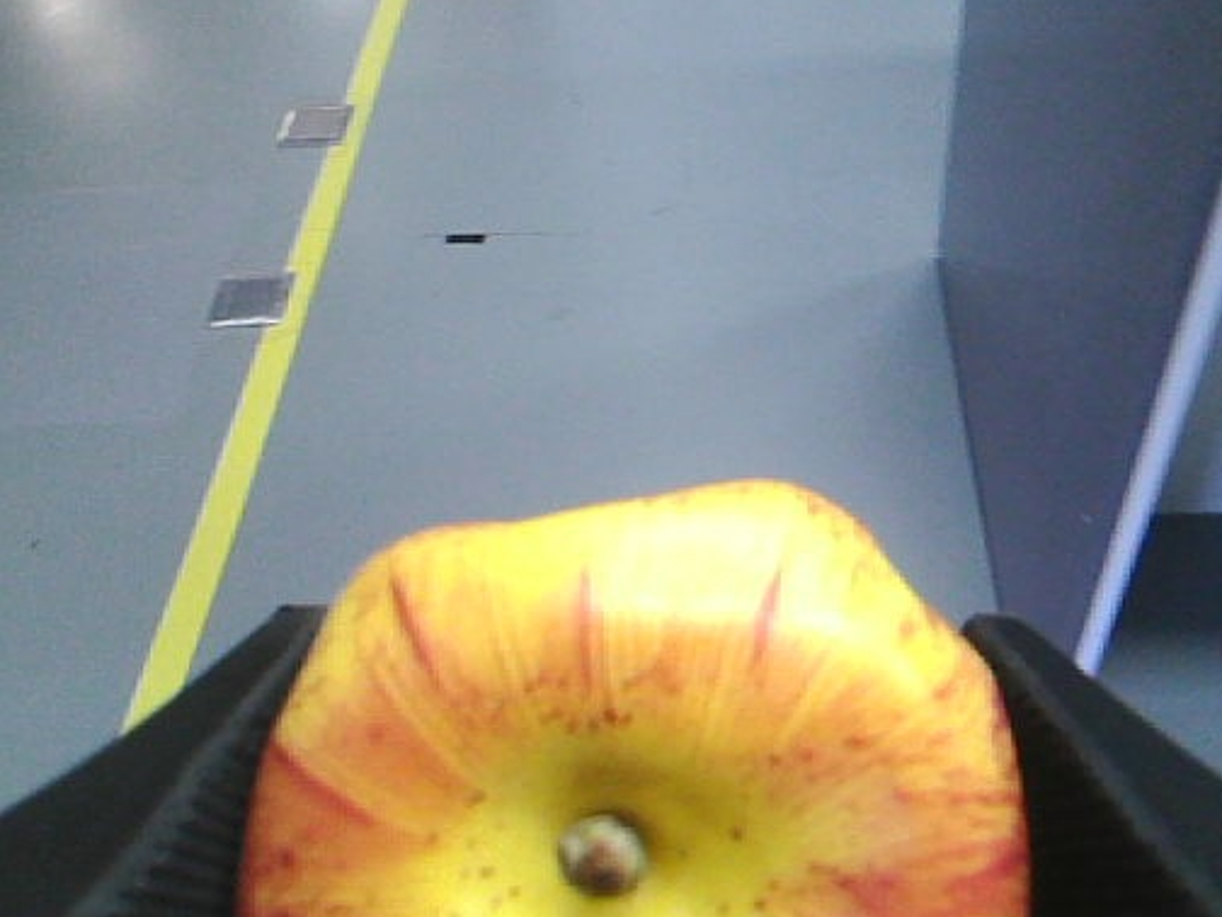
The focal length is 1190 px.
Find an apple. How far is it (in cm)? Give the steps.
Location: (653, 758)
Edge pixels: (267, 749), (1012, 749)
Size in the image = 1012 − 267 = 745 px
Real size ≈ 6.2 cm
Depth = focal length × real size ÷ size in the image = 1190 × 6.2 ÷ 745 = 9.9 cm
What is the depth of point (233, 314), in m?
1.837
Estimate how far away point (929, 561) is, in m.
1.415
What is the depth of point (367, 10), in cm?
240.1
